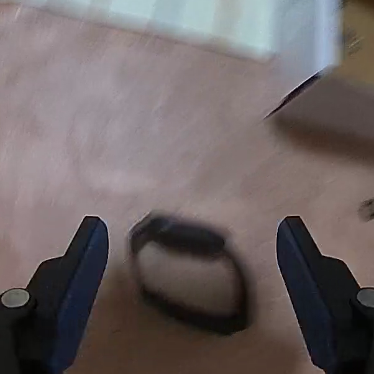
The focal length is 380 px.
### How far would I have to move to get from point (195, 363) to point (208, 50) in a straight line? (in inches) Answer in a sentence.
The segment joining point (195, 363) and point (208, 50) has a length of 7.2 in.

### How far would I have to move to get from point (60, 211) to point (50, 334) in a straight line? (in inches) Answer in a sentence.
The segment joining point (60, 211) and point (50, 334) has a length of 5.0 in.

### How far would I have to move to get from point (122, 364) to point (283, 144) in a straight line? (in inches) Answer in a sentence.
The segment joining point (122, 364) and point (283, 144) has a length of 6.1 in.

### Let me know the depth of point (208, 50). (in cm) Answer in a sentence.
Point (208, 50) appears at a camera distance of 21.8 cm.

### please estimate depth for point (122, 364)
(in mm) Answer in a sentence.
The camera is separated from point (122, 364) by 190 mm.

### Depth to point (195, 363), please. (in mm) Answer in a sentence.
Looking through the camera, point (195, 363) is about 196 mm away.

